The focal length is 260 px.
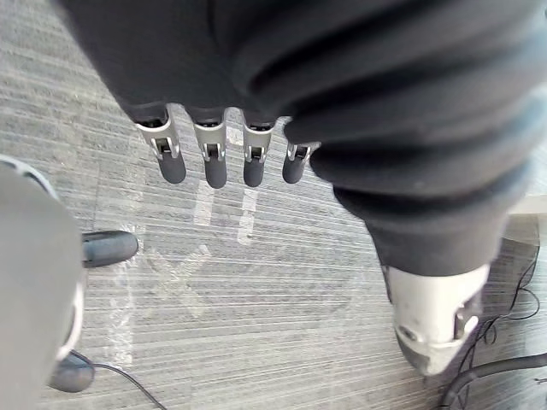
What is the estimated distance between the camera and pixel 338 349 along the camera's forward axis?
810mm

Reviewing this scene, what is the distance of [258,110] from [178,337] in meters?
0.65

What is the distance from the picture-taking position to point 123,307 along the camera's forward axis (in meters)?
0.55

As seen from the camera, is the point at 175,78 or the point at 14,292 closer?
the point at 175,78

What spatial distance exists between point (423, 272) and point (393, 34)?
66 millimetres

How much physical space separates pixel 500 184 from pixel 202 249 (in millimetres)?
605

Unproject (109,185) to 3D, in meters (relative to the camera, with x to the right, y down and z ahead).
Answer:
(-0.349, -0.054, 0.526)

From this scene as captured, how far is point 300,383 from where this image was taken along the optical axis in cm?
74.8

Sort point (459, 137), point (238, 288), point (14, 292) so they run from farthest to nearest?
point (238, 288), point (14, 292), point (459, 137)

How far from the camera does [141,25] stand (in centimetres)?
6.0

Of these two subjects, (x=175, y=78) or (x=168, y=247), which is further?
(x=168, y=247)

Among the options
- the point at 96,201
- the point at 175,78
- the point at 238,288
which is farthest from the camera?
the point at 238,288

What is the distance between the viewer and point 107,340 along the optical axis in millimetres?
538

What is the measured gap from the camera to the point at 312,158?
8.0cm

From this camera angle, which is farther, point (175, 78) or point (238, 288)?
point (238, 288)

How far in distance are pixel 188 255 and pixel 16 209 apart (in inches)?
19.03

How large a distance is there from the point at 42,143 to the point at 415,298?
2.114 ft

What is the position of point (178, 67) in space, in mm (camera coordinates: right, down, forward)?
(-28, -40, 71)

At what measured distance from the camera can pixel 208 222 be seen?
61.1 cm

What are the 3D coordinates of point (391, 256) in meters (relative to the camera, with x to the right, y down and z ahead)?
(0.036, 0.014, 0.084)

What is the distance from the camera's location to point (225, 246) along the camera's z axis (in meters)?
0.63

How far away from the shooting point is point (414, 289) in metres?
0.09

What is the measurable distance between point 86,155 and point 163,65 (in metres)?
0.56
